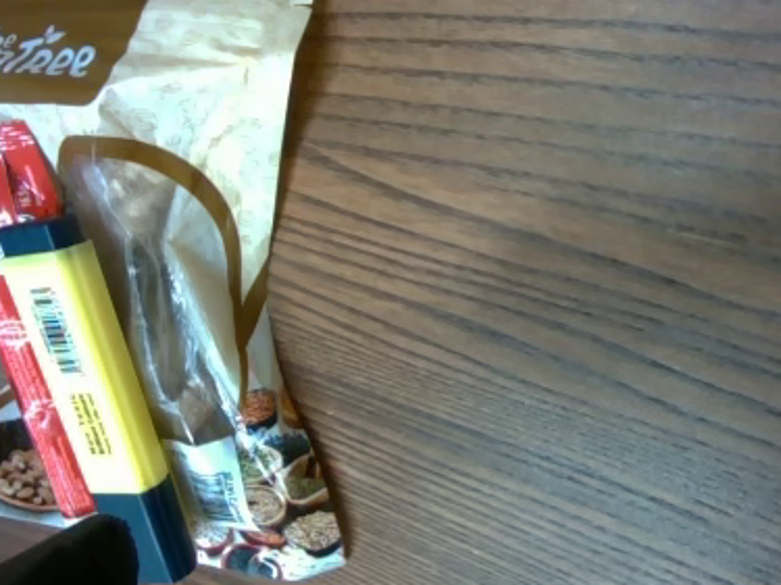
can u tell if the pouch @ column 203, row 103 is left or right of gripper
left

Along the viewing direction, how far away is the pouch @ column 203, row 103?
17.5 cm

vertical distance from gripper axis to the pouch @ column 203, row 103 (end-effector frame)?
up by 4.6 cm

